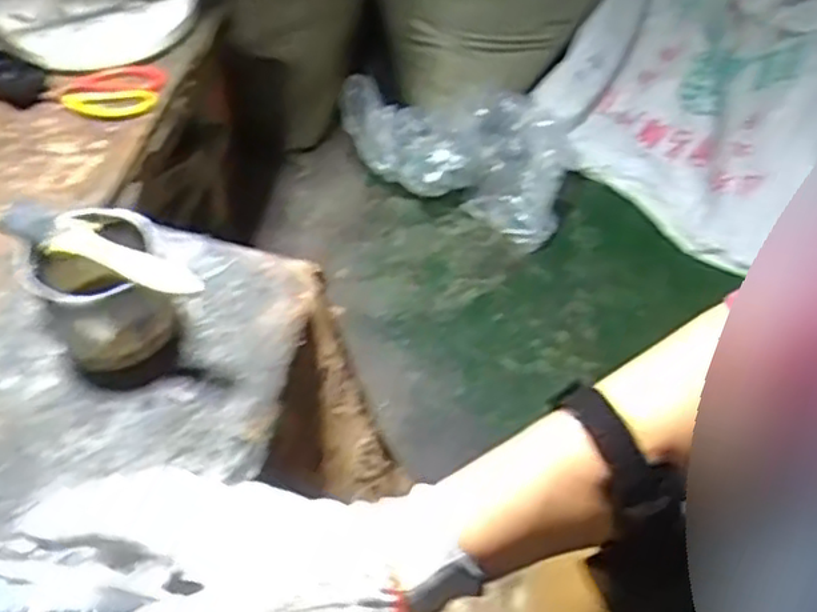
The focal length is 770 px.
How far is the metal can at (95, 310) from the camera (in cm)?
56.2
